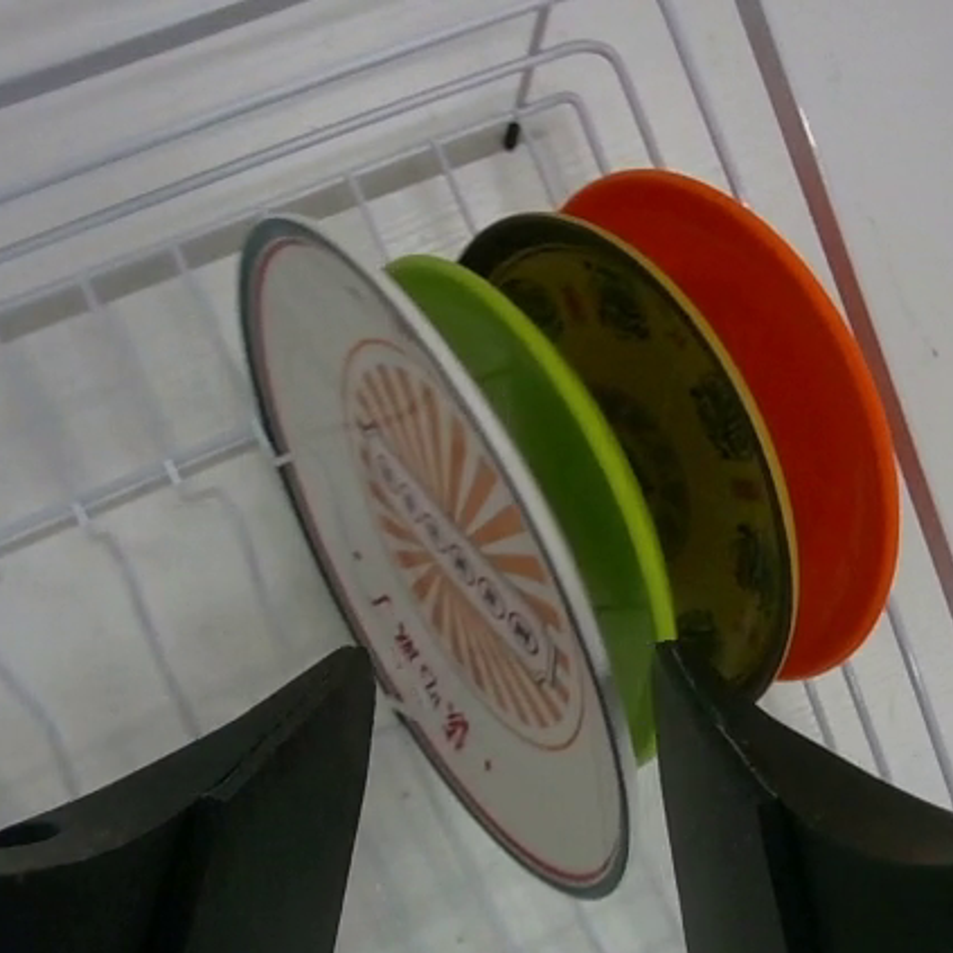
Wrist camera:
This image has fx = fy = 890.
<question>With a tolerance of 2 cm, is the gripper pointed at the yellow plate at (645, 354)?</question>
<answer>no</answer>
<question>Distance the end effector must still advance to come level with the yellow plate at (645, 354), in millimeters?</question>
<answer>~99 mm</answer>
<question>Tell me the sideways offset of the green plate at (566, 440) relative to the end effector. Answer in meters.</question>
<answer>right by 0.010 m</answer>
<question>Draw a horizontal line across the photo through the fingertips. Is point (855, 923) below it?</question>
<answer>yes</answer>
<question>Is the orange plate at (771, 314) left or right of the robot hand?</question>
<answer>right</answer>
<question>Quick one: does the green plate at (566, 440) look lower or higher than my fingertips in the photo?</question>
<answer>higher</answer>
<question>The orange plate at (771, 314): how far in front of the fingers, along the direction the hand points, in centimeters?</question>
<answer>~8.7 cm</answer>
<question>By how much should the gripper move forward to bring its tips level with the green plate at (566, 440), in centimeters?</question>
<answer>~5.7 cm</answer>
